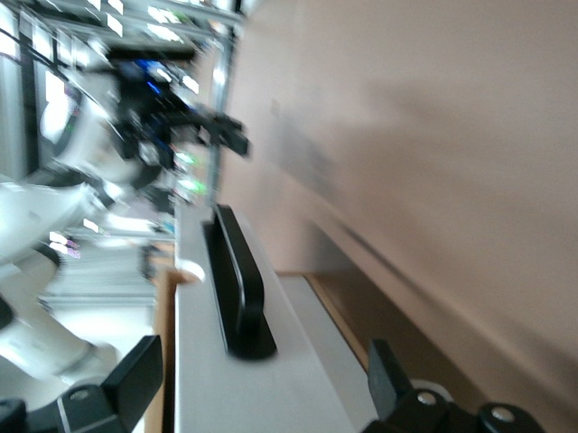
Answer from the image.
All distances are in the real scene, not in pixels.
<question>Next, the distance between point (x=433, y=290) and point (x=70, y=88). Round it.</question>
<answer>Straight line: 44 centimeters.</answer>
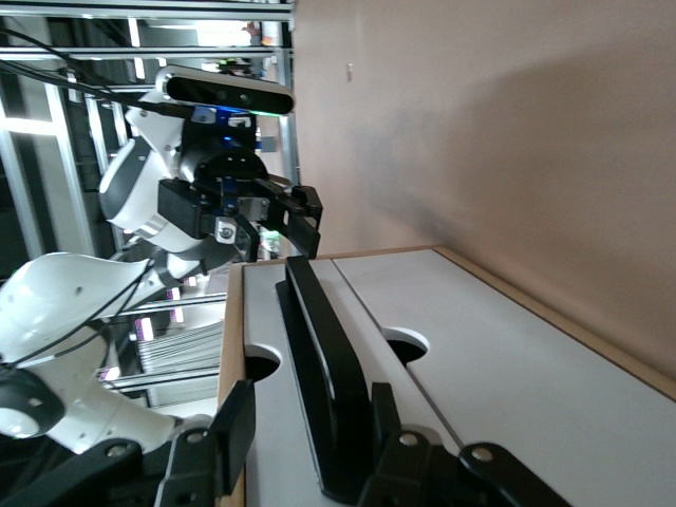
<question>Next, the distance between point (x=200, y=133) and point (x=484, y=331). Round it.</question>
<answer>Straight line: 30 centimeters.</answer>
